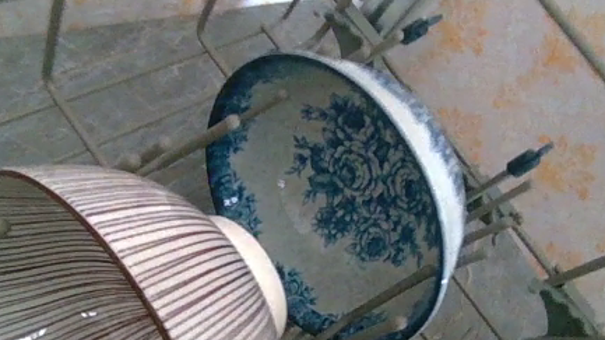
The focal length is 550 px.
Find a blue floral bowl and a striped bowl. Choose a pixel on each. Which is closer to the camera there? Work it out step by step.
Blue floral bowl: pixel (350, 196), depth ≈ 24.6 cm
Striped bowl: pixel (127, 321), depth ≈ 19.0 cm
Depths: 19.0 < 24.6
Answer: striped bowl
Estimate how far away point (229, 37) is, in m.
0.37
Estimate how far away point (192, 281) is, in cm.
11.6
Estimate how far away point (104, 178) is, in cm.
12.8
